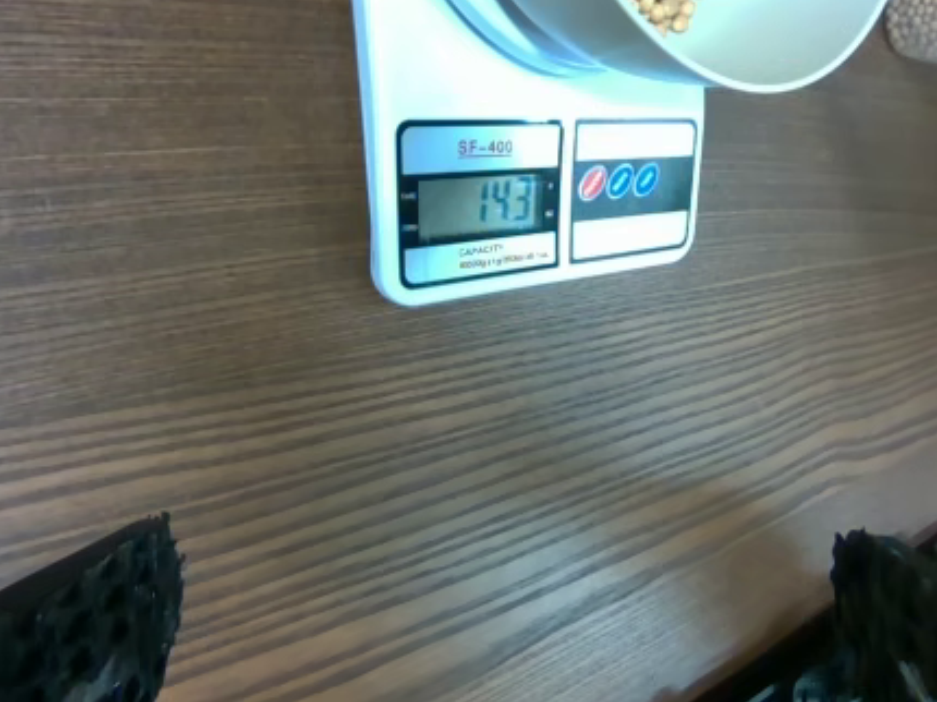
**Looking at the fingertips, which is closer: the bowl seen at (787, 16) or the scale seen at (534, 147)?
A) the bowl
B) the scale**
B

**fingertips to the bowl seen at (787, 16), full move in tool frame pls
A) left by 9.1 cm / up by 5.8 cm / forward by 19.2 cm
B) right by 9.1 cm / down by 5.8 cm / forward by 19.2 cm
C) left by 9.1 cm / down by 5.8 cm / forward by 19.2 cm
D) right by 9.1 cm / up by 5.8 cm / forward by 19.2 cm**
D

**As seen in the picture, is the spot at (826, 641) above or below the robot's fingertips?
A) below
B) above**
A

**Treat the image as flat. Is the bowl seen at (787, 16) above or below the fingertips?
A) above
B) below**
A

